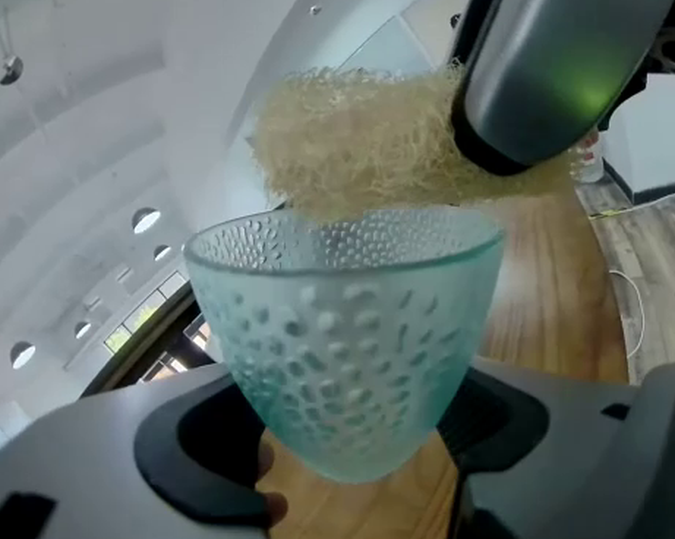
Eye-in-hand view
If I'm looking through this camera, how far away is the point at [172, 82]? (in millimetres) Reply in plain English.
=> Relative to the camera, the point at [172, 82] sits at a depth of 1873mm.
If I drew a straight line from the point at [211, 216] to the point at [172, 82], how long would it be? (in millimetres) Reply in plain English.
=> The 3D distance between the point at [211, 216] and the point at [172, 82] comes to 2531mm.
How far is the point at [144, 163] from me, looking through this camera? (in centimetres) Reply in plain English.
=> In camera coordinates, the point at [144, 163] has a depth of 279.6cm.
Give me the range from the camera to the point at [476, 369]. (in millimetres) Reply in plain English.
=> The distance from the camera to the point at [476, 369] is 99mm.
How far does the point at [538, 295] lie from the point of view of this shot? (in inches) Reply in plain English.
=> The point at [538, 295] is at a depth of 9.3in.
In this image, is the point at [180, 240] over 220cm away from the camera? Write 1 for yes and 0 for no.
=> 1
